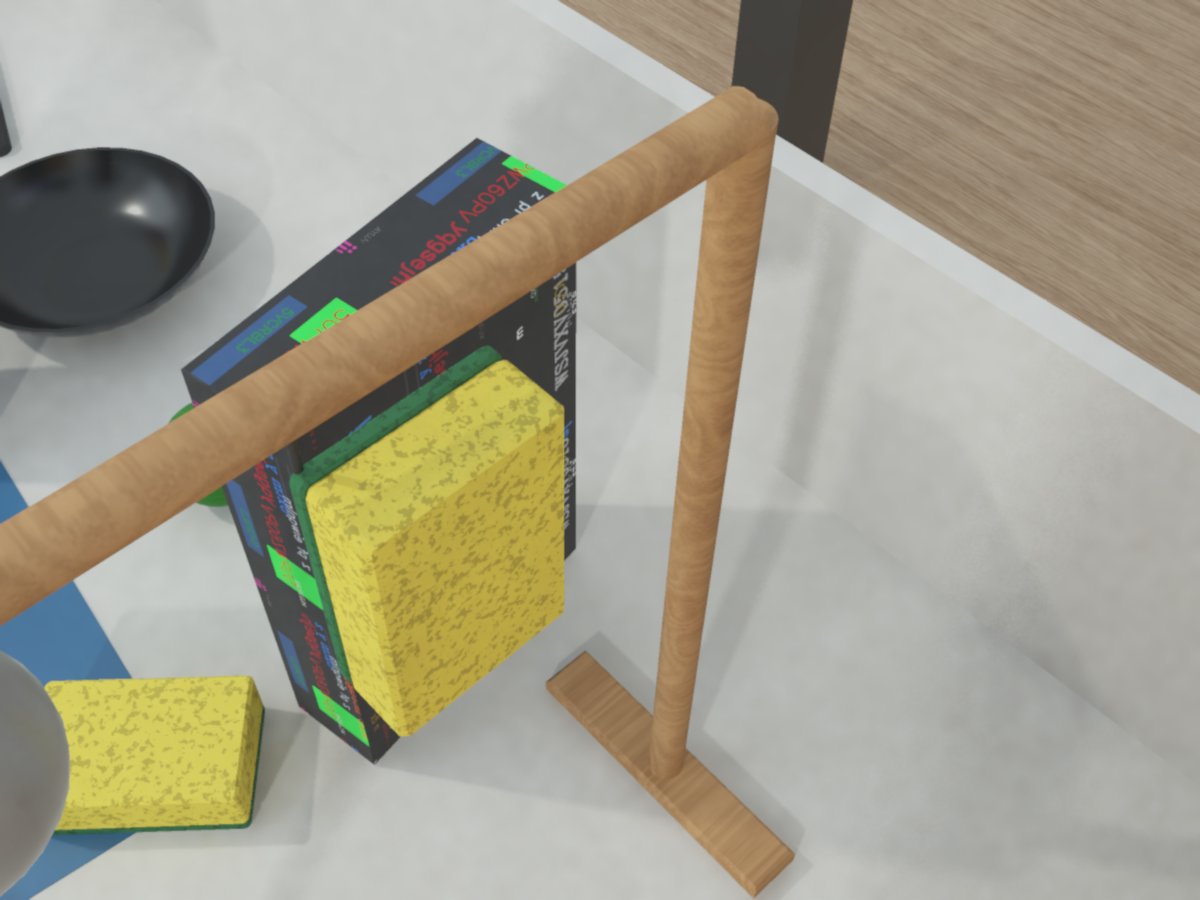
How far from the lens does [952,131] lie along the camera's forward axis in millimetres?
2068

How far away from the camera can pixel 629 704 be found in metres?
0.740

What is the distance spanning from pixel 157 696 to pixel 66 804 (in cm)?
6.8

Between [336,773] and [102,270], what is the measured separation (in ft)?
1.404

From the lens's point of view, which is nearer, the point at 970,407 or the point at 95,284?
the point at 970,407

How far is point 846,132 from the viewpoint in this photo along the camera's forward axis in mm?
2063

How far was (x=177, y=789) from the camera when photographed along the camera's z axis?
67.9cm

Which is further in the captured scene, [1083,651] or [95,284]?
[95,284]

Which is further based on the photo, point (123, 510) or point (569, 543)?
point (569, 543)

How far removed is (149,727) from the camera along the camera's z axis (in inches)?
27.54

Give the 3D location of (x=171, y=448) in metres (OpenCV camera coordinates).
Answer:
(-0.094, 0.000, 0.296)

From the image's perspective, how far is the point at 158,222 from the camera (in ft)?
3.188

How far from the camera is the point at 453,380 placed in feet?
1.166

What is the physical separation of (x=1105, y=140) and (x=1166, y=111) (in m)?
0.133

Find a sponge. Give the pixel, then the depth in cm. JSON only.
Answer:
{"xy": [439, 536], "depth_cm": 34.3}

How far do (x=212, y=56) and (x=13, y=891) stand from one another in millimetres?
691

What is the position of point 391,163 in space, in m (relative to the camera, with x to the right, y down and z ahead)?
(-0.155, -0.213, 1.005)

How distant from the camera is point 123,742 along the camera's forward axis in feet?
2.278
